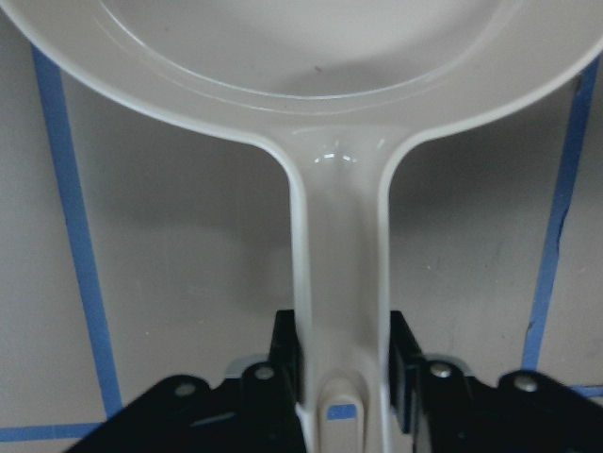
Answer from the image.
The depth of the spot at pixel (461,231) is 8.9 inches.
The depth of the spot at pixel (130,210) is 8.1 inches.
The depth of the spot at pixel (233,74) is 7.1 inches.
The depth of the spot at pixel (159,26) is 6.7 inches.
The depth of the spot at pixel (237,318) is 9.0 inches.
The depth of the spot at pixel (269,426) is 3.3 inches.
